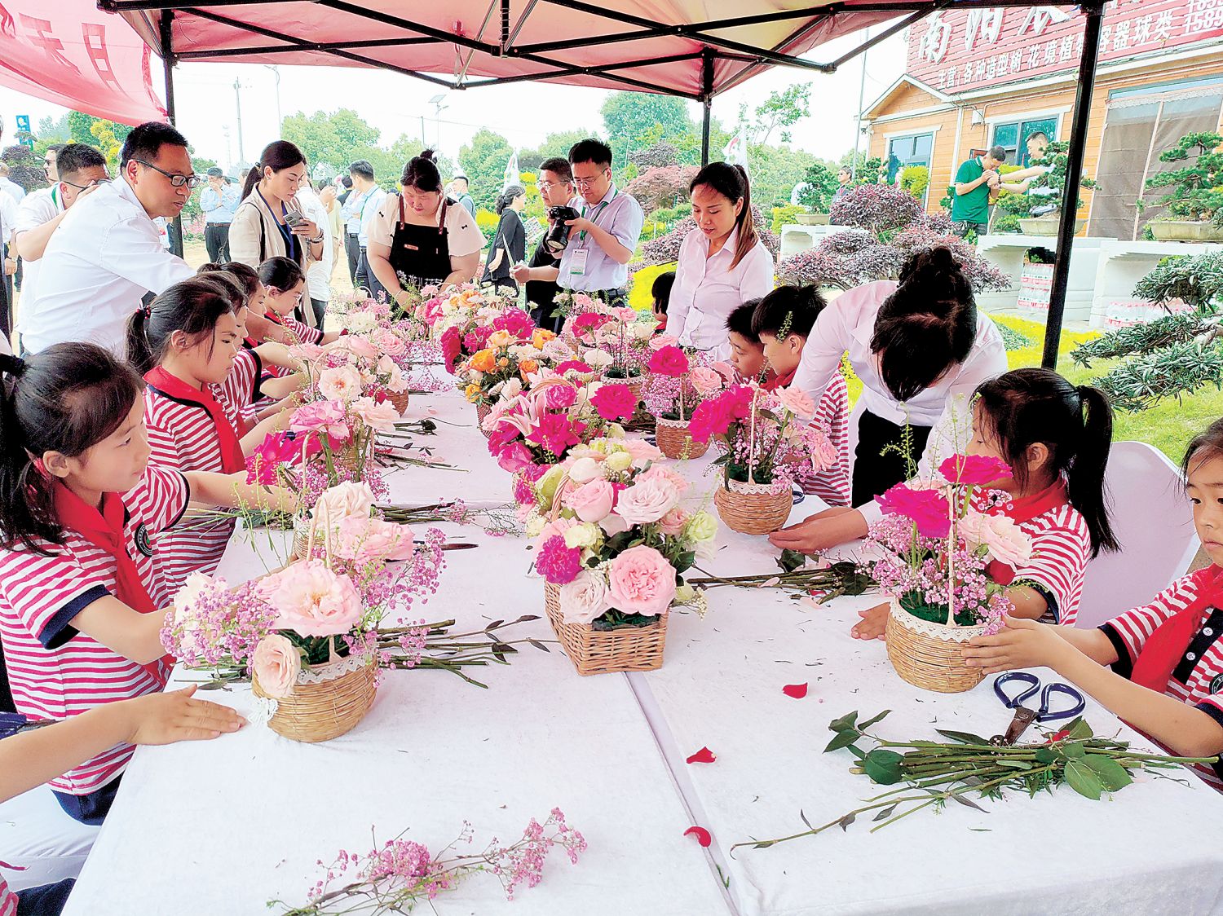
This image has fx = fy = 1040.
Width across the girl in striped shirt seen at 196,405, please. About 0.3 meters.
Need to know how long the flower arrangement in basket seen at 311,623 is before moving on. About 0.3 meters.
